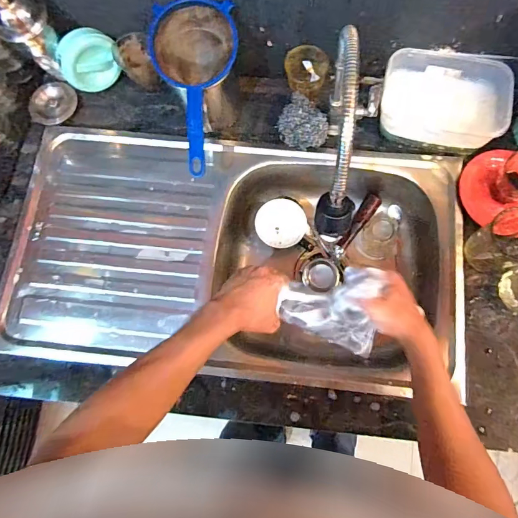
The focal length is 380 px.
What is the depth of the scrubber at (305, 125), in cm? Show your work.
Opposite edges: (297, 92), (297, 150)
True size ≈ 10.0 cm
Size in the image = 150 - 92 = 58 px
Distance = focal length * true size / size in the image = 380 * 10.0 / 58 = 65.5 cm
